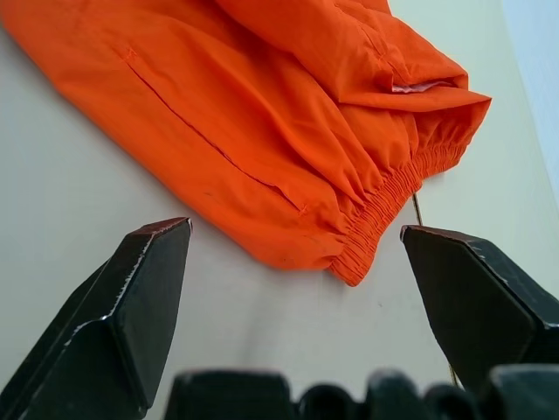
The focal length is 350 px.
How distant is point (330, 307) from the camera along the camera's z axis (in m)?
0.22

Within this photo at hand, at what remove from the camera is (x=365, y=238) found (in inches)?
8.95

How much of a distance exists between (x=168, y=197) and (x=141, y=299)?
128 millimetres

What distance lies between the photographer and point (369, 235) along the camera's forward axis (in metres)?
0.23

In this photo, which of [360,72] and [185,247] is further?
[360,72]

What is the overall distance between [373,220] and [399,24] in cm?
15.8

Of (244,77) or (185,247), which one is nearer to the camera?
(185,247)

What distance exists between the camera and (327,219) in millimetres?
210

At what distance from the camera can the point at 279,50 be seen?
8.67 inches

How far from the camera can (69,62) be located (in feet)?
0.54

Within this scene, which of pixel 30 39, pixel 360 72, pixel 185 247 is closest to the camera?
pixel 185 247

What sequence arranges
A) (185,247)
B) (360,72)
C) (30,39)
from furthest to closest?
(360,72) > (30,39) > (185,247)

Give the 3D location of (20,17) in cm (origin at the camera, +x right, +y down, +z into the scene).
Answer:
(-11.7, -8.8, 15.8)

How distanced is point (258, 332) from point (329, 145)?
0.392 feet

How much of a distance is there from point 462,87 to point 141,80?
25.5 cm

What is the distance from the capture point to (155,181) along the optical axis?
18.5 centimetres

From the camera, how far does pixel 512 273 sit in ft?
0.21

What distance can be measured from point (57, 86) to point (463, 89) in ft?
0.95

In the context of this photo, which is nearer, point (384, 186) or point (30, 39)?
point (30, 39)

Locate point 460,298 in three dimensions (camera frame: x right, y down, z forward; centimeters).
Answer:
(4.0, 1.9, 7.4)

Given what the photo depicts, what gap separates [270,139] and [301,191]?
38 millimetres

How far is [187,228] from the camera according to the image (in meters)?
0.10

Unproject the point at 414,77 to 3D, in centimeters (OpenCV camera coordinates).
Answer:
(10.7, -10.0, 26.2)
